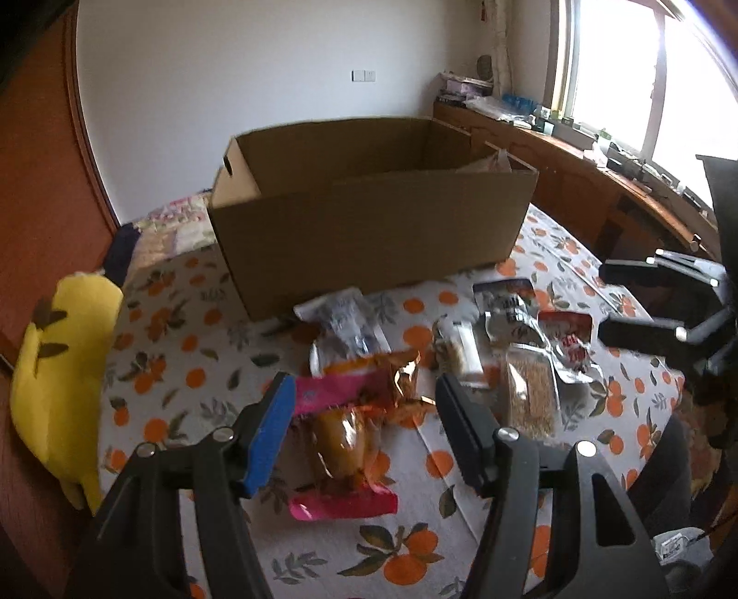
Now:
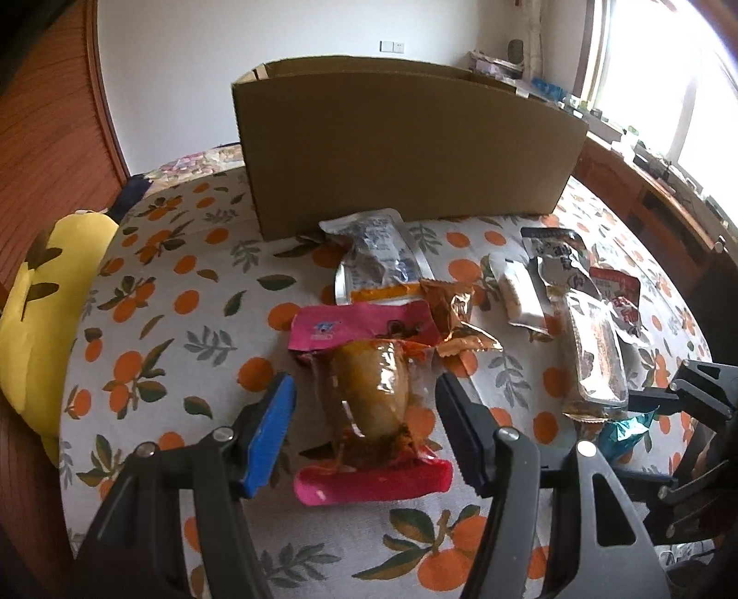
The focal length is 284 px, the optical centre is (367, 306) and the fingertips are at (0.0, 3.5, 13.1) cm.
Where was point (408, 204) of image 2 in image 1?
[369, 280]
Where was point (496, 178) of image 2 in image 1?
[446, 245]
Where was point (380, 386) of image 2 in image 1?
[342, 444]
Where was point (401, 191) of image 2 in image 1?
[363, 270]
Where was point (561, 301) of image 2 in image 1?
[502, 354]
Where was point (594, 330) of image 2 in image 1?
[532, 379]
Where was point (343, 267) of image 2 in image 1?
[316, 346]
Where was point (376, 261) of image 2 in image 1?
[340, 341]
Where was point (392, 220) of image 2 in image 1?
[354, 298]
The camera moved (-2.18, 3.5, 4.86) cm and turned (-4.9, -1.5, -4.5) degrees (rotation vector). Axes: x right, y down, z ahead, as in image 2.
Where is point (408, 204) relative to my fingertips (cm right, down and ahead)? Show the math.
In image 1: (369, 280)
Lens distortion: too large to triangulate
Depth: about 21.3 cm
Right of the camera: about 3.3 cm
Down from the camera: about -8.1 cm
Offset = (right, down, depth) - fingertips = (3.3, -8.1, 21.3) - (0.0, 3.5, 13.1) = (3.3, -11.6, 8.2) cm
Between the fingers? no
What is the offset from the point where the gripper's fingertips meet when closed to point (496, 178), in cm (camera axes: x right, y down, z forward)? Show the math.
In image 1: (446, 245)
Lens distortion: too large to triangulate
Depth: about 20.7 cm
Right of the camera: about 11.1 cm
Down from the camera: about -11.0 cm
Offset = (right, down, depth) - fingertips = (11.1, -11.0, 20.7) - (0.0, 3.5, 13.1) = (11.1, -14.5, 7.6) cm
Between the fingers? no
